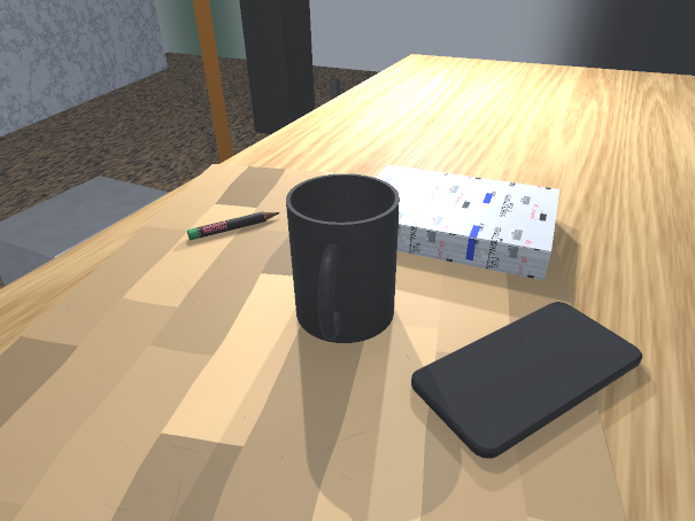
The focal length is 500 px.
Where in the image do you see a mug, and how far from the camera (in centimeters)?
(353, 250), 33.2 centimeters

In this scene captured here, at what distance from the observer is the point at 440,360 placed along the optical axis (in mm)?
350

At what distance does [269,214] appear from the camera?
536 millimetres

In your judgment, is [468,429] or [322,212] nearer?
[468,429]

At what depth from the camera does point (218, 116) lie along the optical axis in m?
2.608

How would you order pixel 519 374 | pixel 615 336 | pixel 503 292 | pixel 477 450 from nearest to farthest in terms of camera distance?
pixel 477 450, pixel 519 374, pixel 615 336, pixel 503 292

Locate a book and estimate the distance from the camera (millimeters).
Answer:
(475, 220), 472 millimeters

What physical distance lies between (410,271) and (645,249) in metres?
0.234

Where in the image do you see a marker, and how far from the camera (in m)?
(230, 225), 0.517 m

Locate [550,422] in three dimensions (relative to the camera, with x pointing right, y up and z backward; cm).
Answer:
(12.9, -10.3, -31.5)

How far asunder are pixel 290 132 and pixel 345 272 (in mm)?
499

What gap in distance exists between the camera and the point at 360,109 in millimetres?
878

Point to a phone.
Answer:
[523, 376]

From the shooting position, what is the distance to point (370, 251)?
33.8 cm

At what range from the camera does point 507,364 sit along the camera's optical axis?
34.7 cm

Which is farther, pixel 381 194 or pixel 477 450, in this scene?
pixel 381 194

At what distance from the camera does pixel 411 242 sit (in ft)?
1.556

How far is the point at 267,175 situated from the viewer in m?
0.643

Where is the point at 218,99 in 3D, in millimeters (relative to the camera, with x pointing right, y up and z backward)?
(-669, 839, -2566)

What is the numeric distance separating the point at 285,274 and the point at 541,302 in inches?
8.81

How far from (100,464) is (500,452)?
0.238 m
